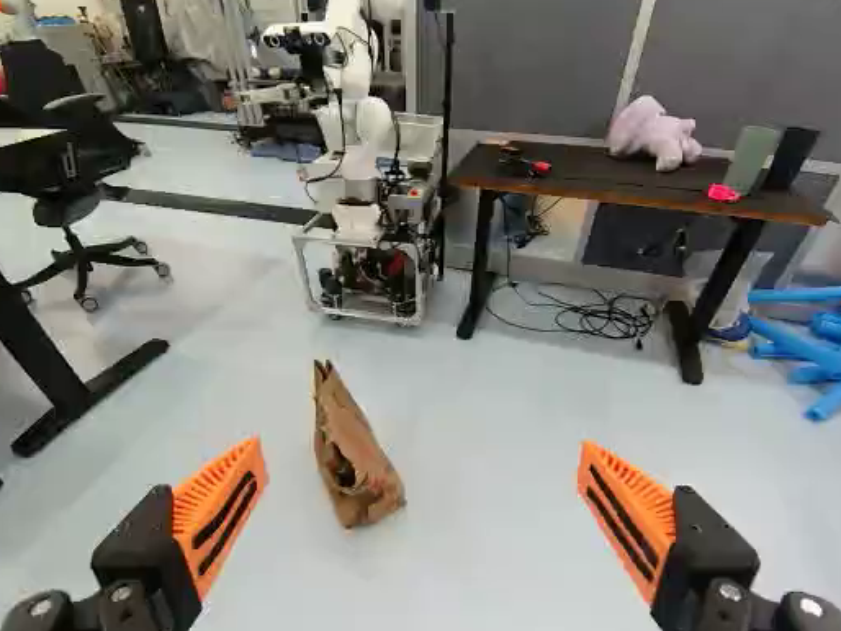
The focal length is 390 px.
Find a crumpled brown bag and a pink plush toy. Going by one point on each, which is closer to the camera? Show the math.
Crumpled brown bag: at (354, 456), depth ≈ 86.1 cm
Pink plush toy: at (653, 133), depth ≈ 129.0 cm
Compare the depths: 86.1 < 129.0
Closer: crumpled brown bag
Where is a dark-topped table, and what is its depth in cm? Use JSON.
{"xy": [616, 183], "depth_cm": 122.6}
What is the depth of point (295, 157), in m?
3.75
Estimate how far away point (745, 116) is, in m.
1.40
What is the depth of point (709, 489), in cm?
110.9
